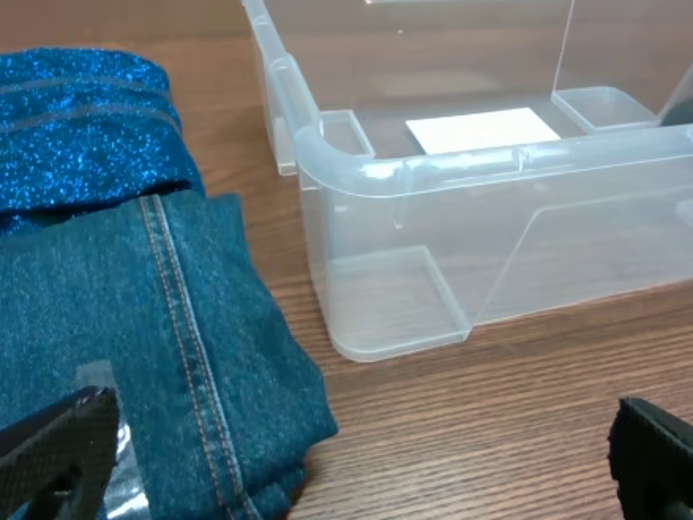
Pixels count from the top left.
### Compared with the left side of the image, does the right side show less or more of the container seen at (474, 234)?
more

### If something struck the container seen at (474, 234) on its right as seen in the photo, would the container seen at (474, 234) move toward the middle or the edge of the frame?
the middle

